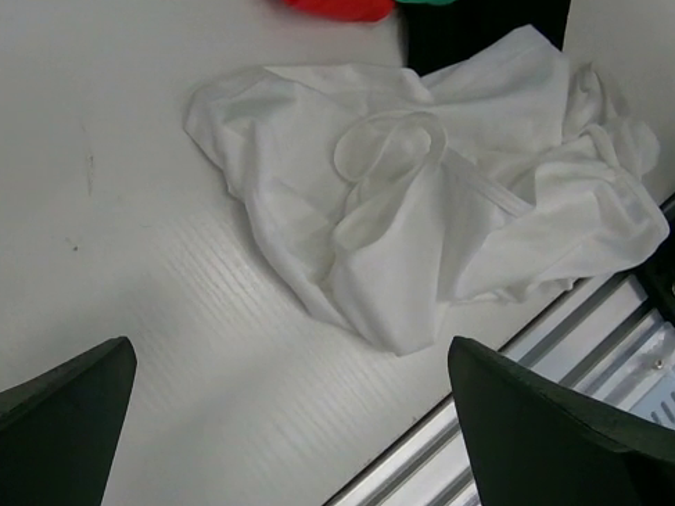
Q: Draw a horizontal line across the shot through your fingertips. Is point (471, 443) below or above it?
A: Below.
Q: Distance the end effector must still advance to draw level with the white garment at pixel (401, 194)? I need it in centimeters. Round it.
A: Approximately 14cm.
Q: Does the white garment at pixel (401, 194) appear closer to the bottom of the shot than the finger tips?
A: No.
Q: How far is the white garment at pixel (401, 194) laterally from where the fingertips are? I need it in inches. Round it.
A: 2in right.
